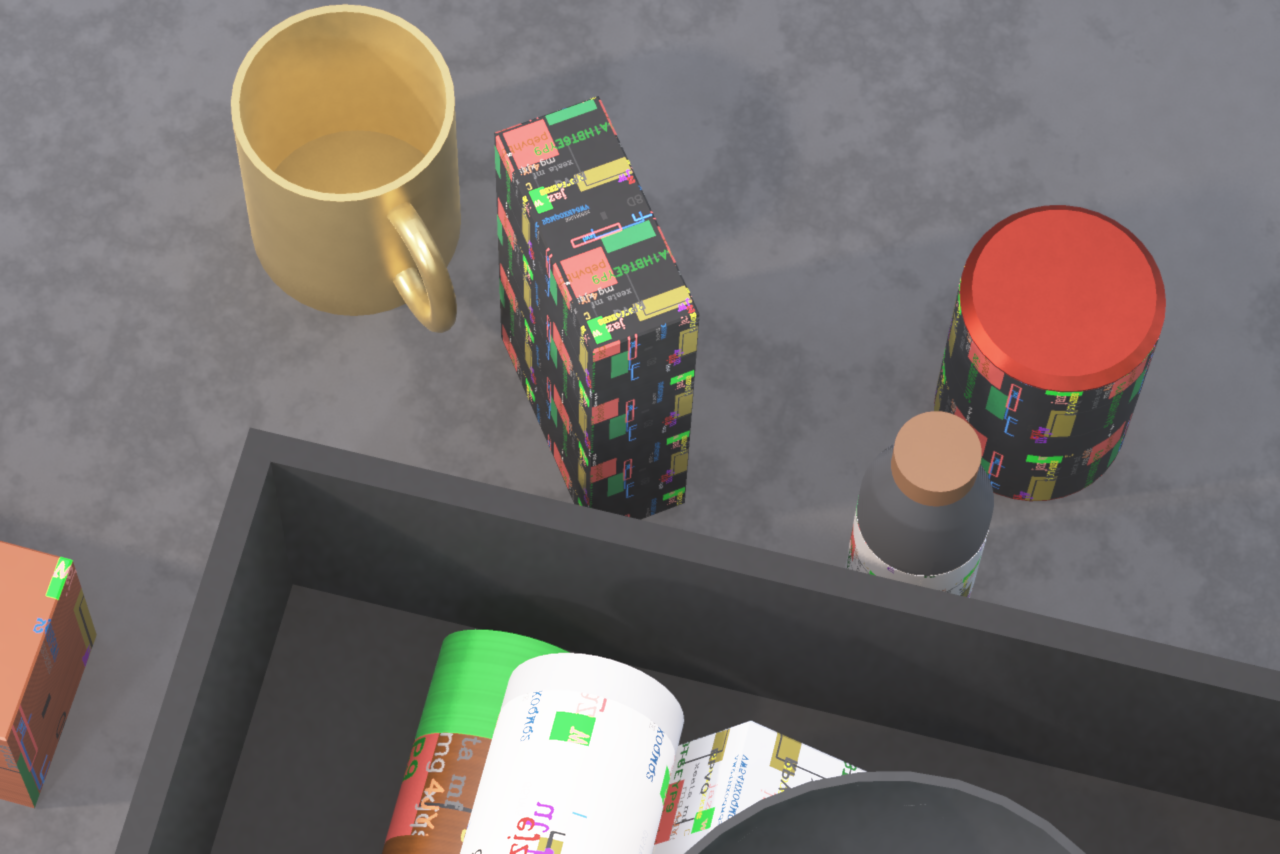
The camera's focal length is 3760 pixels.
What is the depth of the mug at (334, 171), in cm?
139.9
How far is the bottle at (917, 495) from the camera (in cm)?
129.1
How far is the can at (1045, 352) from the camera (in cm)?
134.0
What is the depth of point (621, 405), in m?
1.316
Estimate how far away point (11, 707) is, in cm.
130.7
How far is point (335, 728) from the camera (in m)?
1.385
